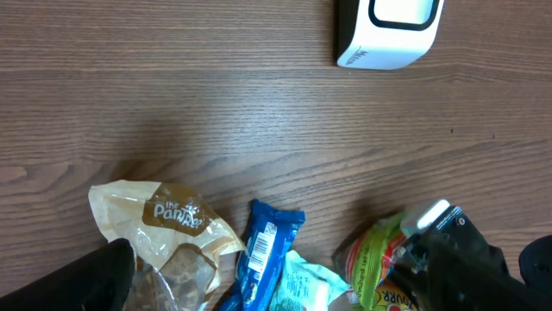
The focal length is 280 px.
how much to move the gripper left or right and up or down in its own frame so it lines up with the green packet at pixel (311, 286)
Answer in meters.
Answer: right by 0.036 m / down by 0.172 m
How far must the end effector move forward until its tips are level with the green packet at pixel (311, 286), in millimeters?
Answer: approx. 127 mm
